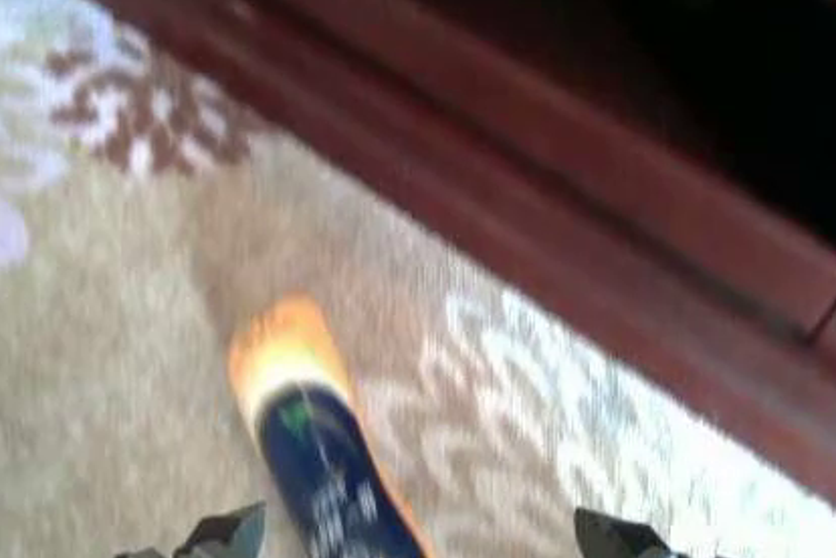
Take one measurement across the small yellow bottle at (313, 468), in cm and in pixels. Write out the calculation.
Actual size ≈ 5.2 cm
Edge pixels: (277, 485), (367, 444)
Size in the image = sqrt((367 - 277)^2 + (485 - 444)^2) = 99 px
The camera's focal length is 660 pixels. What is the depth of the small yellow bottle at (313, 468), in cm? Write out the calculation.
Distance = focal length * actual size / size in the image = 660 * 5.2 / 99 = 34.7 cm
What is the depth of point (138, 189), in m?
0.500
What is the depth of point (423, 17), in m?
0.481
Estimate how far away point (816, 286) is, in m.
0.426
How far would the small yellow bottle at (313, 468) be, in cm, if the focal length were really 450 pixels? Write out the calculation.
Distance = focal length * actual size / size in the image = 450 * 5.2 / 99 = 23.6 cm
